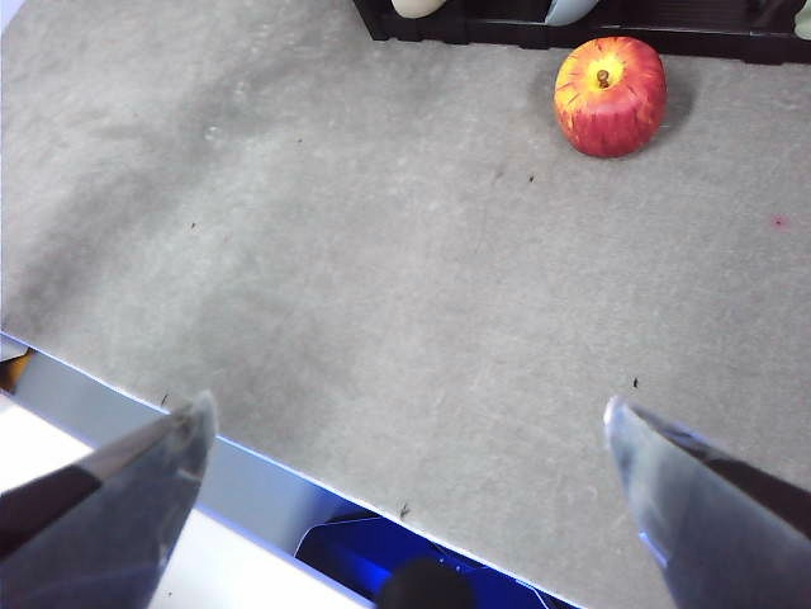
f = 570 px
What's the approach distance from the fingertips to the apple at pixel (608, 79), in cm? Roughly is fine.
Approximately 27 centimetres.

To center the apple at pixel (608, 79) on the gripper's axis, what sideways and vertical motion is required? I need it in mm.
Go 121 millimetres to the right and 73 millimetres up.

